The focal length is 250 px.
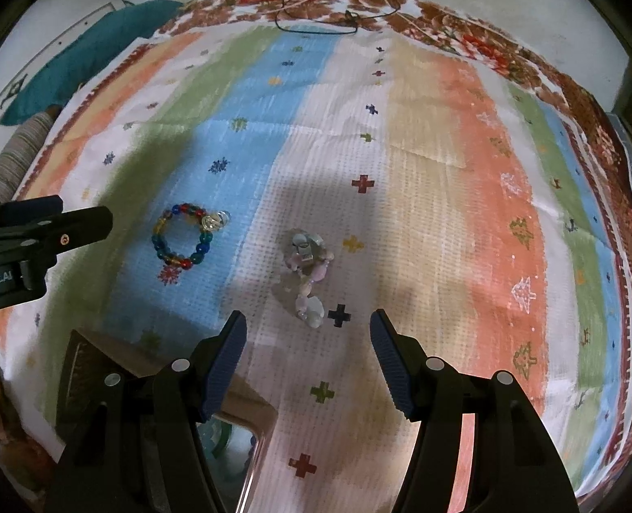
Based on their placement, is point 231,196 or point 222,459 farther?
point 231,196

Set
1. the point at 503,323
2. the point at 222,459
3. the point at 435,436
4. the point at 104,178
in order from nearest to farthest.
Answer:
the point at 435,436, the point at 222,459, the point at 503,323, the point at 104,178

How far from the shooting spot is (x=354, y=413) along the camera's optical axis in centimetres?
14.6

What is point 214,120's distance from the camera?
0.819 feet

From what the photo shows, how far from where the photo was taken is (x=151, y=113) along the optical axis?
0.863 feet

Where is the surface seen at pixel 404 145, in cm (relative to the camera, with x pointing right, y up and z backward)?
(9.4, 11.6, -23.4)

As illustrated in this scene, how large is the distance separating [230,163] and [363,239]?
14.7 centimetres

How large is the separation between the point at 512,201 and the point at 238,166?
301 millimetres

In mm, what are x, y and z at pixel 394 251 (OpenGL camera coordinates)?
(62, 4, -191)

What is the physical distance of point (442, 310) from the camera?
0.577ft

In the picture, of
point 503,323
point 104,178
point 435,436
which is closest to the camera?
point 435,436

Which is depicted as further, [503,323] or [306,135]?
[306,135]

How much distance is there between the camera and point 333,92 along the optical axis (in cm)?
26.4

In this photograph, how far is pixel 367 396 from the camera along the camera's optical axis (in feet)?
0.494

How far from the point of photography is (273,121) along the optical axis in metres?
0.244

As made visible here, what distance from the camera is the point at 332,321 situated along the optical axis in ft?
0.562

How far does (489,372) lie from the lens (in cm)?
15.6

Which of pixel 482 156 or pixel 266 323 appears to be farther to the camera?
pixel 482 156

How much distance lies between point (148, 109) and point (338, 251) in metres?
0.355

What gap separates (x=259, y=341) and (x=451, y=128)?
31.8 centimetres

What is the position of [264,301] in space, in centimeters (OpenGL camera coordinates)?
(-3.7, -3.2, -17.8)

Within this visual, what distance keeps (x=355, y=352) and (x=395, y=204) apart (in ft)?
0.413
